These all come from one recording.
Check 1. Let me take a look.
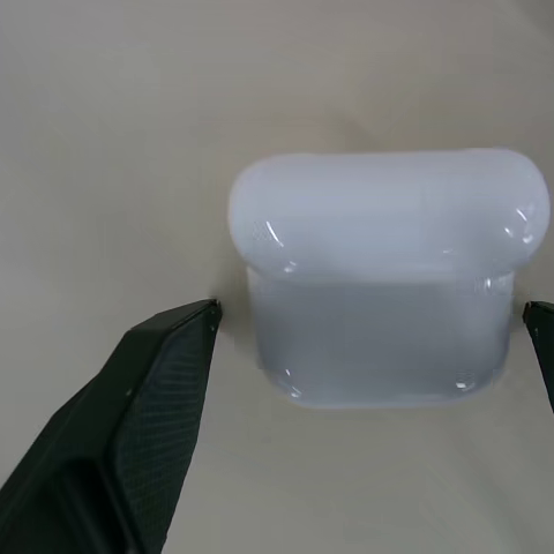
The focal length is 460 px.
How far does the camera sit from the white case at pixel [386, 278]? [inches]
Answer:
3.0 inches.
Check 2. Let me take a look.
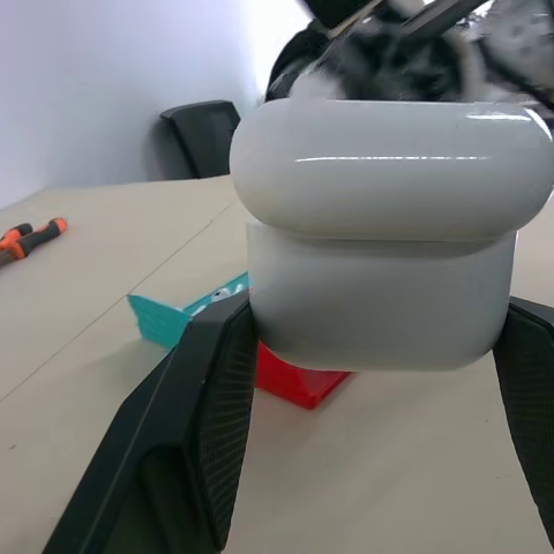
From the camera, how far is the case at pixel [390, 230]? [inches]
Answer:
2.9 inches.
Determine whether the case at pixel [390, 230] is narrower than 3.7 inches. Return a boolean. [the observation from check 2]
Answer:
True
